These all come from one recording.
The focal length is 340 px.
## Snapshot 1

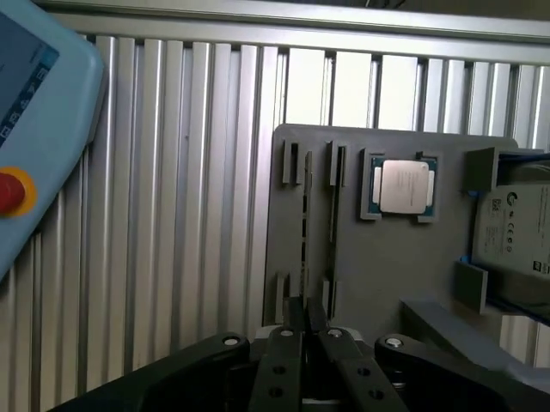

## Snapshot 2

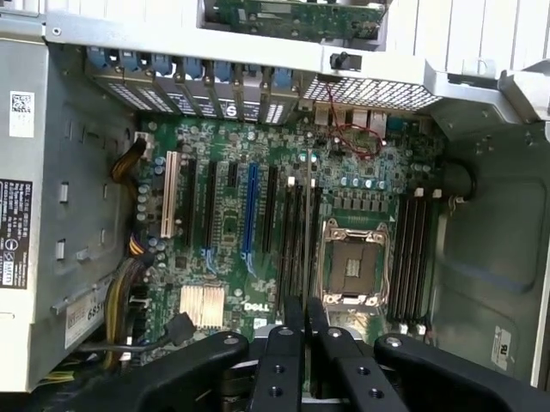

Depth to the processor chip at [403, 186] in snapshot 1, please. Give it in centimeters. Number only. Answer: 26.9
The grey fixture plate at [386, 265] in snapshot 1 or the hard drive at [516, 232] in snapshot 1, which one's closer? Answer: hard drive
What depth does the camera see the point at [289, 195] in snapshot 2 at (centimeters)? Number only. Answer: 35.5
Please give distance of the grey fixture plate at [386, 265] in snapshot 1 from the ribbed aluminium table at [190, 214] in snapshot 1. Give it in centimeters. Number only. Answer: 17.3
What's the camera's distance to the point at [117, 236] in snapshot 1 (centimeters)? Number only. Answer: 28.7
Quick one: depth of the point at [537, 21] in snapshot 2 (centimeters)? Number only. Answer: 39.3
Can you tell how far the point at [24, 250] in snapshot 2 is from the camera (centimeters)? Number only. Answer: 19.9
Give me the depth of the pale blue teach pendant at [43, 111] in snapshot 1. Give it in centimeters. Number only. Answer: 24.5
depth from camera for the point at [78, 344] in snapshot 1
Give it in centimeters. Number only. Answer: 29.1
